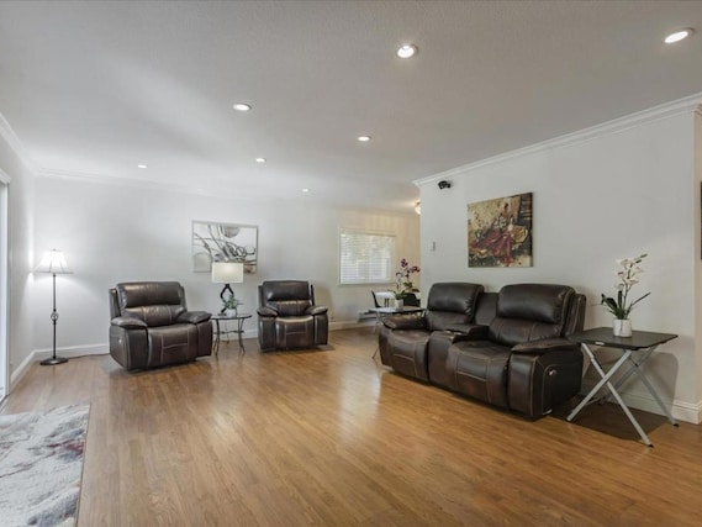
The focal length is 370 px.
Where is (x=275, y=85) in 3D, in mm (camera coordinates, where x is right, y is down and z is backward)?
(-523, -1233, -2588)

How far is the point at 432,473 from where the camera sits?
85.7 inches

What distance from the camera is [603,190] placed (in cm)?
340

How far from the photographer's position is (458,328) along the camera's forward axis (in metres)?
3.68

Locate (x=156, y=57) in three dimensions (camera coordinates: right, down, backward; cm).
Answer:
(-116, -123, -221)

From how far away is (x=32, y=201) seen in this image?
461 cm

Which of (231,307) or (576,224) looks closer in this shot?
(576,224)

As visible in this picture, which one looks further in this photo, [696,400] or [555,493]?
[696,400]

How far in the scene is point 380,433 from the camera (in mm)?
2689

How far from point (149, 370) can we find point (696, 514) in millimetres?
4687

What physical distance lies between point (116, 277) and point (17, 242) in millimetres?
1509

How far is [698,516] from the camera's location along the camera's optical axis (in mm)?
1816

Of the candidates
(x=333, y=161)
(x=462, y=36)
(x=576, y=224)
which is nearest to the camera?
(x=462, y=36)

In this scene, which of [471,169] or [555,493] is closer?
[555,493]

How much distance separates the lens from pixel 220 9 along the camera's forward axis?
1821mm

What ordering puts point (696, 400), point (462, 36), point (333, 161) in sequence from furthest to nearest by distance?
point (333, 161) > point (696, 400) > point (462, 36)

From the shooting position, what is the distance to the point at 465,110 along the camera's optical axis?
3024mm

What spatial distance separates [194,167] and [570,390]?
465 centimetres

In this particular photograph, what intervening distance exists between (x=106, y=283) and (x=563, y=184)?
19.1 feet

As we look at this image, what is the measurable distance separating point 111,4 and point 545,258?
394 cm

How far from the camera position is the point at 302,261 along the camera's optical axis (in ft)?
22.7

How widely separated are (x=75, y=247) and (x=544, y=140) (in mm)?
5864

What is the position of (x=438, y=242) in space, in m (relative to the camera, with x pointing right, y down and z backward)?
(1.18, -0.28, -5.05)
